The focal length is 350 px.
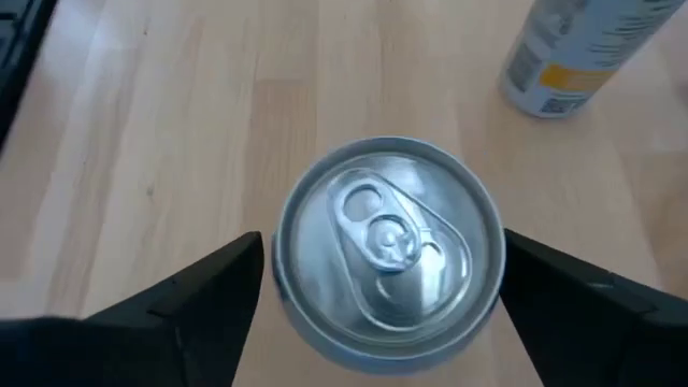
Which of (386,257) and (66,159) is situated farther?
(66,159)

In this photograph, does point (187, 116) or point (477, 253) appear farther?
point (187, 116)

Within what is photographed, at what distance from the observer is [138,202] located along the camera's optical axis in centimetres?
22.7

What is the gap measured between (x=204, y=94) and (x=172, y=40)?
63 millimetres

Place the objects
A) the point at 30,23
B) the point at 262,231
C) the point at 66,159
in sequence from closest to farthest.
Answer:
1. the point at 262,231
2. the point at 66,159
3. the point at 30,23

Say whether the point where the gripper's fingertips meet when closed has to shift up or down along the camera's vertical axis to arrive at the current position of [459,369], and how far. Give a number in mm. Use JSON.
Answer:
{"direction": "down", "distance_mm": 73}

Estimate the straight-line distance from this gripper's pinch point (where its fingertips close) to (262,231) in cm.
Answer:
11.9

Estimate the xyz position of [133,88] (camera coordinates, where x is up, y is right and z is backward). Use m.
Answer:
(0.077, -0.156, -0.260)

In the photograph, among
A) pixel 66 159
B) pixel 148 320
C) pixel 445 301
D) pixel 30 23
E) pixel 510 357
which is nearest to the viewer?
pixel 148 320

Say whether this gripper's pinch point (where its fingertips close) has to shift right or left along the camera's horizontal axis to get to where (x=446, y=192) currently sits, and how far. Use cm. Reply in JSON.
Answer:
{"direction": "right", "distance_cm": 1.7}

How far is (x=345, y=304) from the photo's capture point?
84 mm

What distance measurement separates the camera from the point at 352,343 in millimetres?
81

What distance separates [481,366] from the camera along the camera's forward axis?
0.585 feet

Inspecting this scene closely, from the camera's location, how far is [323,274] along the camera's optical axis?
0.087 meters

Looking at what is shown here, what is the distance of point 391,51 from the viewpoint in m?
0.253

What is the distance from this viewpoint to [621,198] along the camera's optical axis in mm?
203

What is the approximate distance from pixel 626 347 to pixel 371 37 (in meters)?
0.246

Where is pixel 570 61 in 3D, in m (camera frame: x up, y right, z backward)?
(0.066, 0.118, -0.178)

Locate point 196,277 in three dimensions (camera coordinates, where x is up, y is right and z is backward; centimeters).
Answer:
(-1.8, -3.0, -7.3)

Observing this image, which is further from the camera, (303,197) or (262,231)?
(262,231)

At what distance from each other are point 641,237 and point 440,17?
19.4cm

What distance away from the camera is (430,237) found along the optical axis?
0.088 m

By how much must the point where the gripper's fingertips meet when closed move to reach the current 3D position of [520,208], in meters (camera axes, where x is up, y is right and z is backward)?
(0.009, 0.095, -0.097)

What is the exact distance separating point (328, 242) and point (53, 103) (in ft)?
0.941

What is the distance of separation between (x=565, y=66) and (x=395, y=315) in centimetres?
17.2

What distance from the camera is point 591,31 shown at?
160 mm

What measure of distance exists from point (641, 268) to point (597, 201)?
0.135 feet
